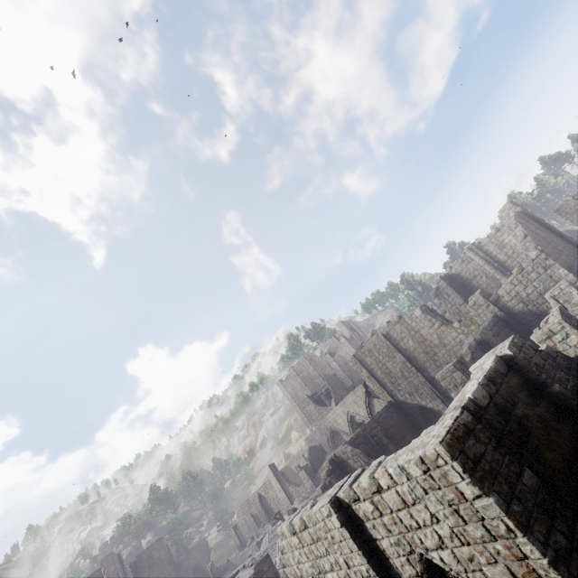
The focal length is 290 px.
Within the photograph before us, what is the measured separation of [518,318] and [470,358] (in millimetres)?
8071

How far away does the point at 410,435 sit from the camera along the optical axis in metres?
28.4

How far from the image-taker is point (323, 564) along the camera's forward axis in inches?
406

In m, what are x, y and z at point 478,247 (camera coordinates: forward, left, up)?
(29.89, -19.57, 4.34)

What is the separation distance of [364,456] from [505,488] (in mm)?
19953

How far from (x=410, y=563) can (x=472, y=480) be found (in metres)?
4.04

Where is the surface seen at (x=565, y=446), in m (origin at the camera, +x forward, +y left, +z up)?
(6.75, -6.46, -3.68)

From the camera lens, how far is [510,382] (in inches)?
305

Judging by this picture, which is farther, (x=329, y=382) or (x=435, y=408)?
(x=329, y=382)

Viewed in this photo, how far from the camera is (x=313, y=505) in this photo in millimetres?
10266

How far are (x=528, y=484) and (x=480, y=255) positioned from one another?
2961 cm

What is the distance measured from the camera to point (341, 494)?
856 cm

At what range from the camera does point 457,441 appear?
5.55 meters

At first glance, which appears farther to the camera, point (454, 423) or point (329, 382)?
point (329, 382)

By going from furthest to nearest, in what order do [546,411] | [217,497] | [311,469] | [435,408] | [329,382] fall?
[217,497], [329,382], [311,469], [435,408], [546,411]

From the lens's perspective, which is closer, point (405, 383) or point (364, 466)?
point (364, 466)

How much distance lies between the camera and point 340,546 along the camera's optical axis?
28.5ft

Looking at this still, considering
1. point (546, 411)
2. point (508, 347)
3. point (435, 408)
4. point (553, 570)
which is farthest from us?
point (435, 408)

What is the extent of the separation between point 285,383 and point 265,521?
2642 centimetres

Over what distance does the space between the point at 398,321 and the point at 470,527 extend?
23937 mm

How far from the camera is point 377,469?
7523 mm

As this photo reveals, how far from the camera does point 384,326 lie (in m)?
29.4

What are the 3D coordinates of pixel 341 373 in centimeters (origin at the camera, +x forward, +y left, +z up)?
(5819, -1064, -1700)
